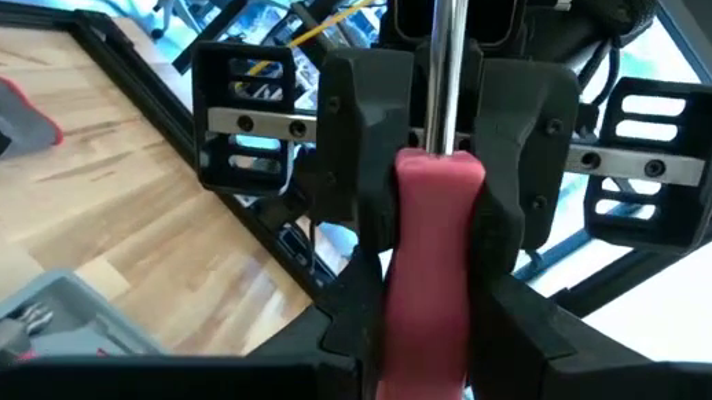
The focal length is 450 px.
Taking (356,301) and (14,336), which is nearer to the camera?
(356,301)

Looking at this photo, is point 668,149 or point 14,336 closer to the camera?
point 668,149

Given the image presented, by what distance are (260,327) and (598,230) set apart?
1.448 feet

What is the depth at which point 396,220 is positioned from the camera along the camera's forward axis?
0.292 feet

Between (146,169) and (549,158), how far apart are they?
513 millimetres

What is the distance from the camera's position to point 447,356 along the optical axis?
0.09 meters

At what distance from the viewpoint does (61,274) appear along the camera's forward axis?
34.6cm

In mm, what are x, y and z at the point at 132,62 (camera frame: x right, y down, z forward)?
(-321, -198, 638)

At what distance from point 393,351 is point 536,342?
3.2 centimetres

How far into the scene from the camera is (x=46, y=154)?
434 millimetres

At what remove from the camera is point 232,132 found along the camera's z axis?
0.17 meters

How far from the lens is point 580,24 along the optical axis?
212 millimetres

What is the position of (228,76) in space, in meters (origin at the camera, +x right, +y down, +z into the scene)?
(-0.048, -0.046, 0.167)

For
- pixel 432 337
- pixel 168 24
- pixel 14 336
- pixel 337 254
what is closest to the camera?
pixel 432 337

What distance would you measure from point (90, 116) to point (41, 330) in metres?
0.30

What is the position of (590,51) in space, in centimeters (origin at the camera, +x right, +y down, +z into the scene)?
(11.8, -7.5, 21.9)

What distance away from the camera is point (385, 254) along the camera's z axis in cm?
9.7

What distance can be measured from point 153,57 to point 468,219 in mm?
742

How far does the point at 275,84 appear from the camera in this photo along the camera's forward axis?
170mm

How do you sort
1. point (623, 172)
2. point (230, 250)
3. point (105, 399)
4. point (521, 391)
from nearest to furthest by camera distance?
point (105, 399)
point (521, 391)
point (623, 172)
point (230, 250)

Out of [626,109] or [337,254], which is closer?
[626,109]

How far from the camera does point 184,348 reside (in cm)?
42.6

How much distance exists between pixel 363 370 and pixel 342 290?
20mm
